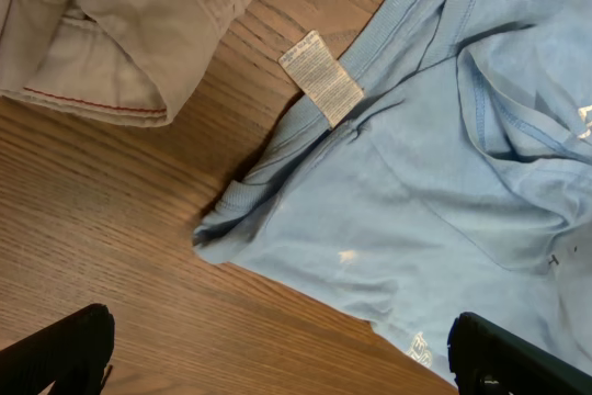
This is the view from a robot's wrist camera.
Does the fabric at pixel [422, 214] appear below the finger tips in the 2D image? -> no
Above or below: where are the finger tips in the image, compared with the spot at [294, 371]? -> above
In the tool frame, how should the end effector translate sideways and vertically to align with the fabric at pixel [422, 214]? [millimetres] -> 97 millimetres to the right, 48 millimetres down
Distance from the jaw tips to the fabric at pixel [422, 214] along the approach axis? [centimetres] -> 14.8 centimetres
